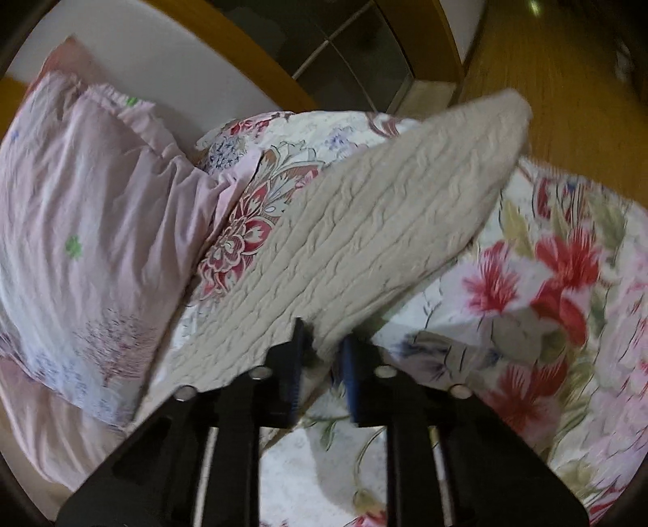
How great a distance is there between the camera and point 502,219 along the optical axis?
0.095m

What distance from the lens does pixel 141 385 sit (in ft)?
0.774

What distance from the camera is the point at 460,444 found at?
0.046 meters

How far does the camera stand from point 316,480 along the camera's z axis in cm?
10.3

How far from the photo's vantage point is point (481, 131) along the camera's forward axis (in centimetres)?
10.1

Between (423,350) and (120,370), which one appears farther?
(120,370)

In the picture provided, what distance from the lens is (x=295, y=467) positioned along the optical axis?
112 mm

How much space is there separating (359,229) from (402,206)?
0.083 ft

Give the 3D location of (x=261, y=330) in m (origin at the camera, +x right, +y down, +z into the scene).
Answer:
(-0.037, 0.038, 0.142)

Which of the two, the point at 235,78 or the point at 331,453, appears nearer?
the point at 331,453

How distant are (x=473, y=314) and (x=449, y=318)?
0.011 m

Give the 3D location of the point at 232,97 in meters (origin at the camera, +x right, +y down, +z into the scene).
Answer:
(-0.151, -0.283, 0.325)

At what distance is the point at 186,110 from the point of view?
0.932ft

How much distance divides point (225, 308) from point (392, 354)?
12.1cm

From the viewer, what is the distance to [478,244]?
10.0cm

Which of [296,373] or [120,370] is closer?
[296,373]

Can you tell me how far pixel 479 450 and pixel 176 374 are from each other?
0.234m

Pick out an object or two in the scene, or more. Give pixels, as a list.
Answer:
- wooden floor (546, 61)
